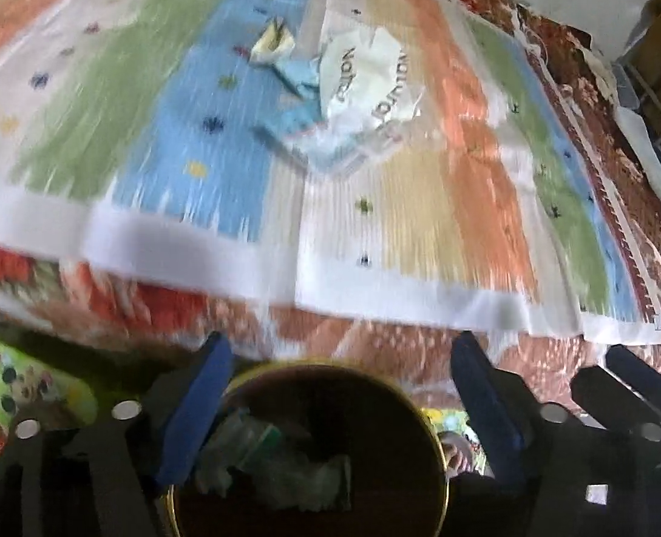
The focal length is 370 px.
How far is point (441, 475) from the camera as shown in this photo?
30.1 centimetres

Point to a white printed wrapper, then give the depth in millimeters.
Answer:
(365, 76), 341 millimeters

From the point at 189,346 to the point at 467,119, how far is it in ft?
1.506

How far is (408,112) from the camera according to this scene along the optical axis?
1.141 ft

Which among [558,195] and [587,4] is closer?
[558,195]

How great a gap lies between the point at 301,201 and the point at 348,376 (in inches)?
6.23

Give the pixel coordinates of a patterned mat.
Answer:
(20, 402)

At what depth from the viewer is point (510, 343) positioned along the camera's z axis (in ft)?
1.108

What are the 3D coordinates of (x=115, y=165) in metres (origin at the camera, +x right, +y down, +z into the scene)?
(-0.166, -0.076, 0.245)

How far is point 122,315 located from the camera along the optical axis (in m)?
0.248

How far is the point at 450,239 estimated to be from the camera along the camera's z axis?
1.140 feet

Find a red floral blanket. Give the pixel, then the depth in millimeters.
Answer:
[395, 336], 298 millimeters

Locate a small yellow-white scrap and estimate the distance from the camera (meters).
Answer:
(273,40), 0.337 meters

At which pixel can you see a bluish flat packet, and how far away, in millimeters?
[328,141], 341 millimeters

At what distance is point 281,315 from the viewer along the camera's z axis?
26.8 centimetres

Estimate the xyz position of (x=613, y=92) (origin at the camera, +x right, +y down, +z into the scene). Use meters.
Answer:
(0.995, -0.602, 0.919)

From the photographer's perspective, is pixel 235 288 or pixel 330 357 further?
pixel 330 357

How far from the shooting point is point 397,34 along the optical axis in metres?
0.510

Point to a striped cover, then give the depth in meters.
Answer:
[91, 105], 0.257 meters

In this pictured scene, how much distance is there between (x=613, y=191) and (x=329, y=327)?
754mm

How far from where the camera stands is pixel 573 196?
0.524 metres

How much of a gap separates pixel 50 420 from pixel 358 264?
0.442m

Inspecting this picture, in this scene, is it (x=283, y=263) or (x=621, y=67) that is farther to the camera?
(x=621, y=67)
